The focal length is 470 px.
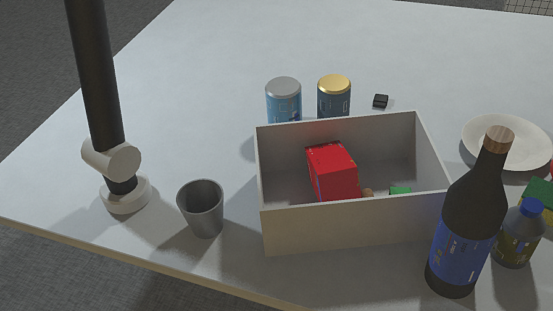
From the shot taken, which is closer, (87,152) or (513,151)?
(87,152)

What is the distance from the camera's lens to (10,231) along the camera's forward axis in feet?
5.77

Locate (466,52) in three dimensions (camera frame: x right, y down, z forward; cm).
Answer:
(47.9, -26.1, 119.7)

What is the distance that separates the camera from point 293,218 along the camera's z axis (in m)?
0.73

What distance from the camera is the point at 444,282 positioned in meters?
0.70

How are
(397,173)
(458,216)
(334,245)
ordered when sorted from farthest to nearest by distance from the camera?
(397,173) > (334,245) > (458,216)

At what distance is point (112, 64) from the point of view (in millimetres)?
734

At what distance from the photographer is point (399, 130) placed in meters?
0.89

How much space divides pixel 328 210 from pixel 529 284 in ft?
1.08

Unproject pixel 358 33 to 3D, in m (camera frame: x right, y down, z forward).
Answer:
(0.225, -0.334, 1.295)

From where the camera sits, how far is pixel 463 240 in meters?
0.62

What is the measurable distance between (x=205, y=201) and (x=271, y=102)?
244mm

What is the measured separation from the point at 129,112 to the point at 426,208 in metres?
0.70

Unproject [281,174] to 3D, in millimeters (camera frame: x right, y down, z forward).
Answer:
(10, 37, 925)

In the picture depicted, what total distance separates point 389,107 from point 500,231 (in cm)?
40.6

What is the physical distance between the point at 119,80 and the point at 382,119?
690 mm

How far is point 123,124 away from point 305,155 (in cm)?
44.7

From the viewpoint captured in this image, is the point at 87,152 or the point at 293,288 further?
the point at 87,152

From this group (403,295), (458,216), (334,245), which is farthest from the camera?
(334,245)

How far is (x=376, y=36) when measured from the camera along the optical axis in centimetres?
127.6

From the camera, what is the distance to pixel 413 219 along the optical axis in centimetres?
75.7

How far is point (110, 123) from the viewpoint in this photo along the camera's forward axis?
0.77 metres

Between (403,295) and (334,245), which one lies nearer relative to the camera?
(403,295)
